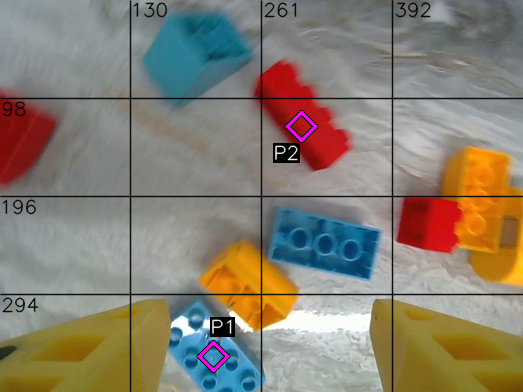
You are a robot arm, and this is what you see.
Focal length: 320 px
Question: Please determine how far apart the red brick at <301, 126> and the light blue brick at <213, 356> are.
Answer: 0.140 metres

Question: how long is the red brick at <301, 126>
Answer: 0.062 metres

